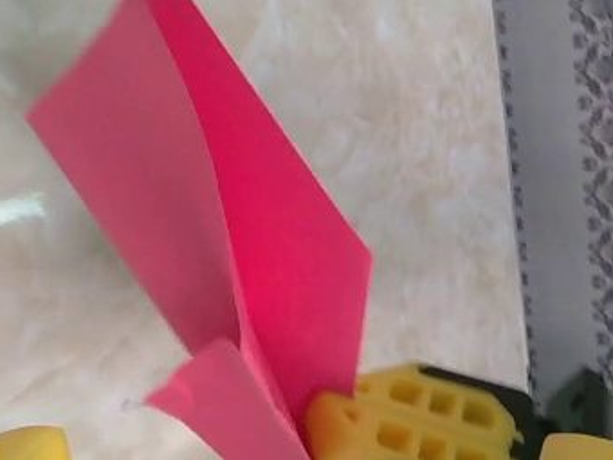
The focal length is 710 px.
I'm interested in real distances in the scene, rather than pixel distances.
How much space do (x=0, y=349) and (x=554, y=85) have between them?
1.922ft

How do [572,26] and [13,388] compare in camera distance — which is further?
[572,26]

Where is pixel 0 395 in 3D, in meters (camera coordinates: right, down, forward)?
(-0.116, 0.063, 0.269)

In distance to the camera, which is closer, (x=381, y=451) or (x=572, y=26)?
(x=381, y=451)

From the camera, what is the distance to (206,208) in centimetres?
18.4

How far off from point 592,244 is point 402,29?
13.30 inches

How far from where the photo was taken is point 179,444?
0.34m

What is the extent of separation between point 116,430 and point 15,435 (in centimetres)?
23.8

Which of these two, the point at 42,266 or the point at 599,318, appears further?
the point at 599,318

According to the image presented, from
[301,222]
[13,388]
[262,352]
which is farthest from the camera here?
[13,388]

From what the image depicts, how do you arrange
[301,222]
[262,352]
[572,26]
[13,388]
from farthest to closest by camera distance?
[572,26]
[13,388]
[262,352]
[301,222]

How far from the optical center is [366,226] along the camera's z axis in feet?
1.52

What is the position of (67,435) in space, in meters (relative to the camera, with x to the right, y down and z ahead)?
(-0.098, 0.084, 0.293)

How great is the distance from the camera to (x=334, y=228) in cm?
18.5

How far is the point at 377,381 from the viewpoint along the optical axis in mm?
223

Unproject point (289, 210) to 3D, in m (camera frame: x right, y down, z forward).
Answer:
(-0.004, -0.005, 0.184)

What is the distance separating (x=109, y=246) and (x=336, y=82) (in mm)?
192

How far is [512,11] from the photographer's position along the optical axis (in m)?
0.70

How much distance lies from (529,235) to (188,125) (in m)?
0.62

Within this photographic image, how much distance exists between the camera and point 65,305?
291 mm

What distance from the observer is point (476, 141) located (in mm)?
592

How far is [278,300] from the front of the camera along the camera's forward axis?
20.0 centimetres

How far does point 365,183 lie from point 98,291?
0.21 metres
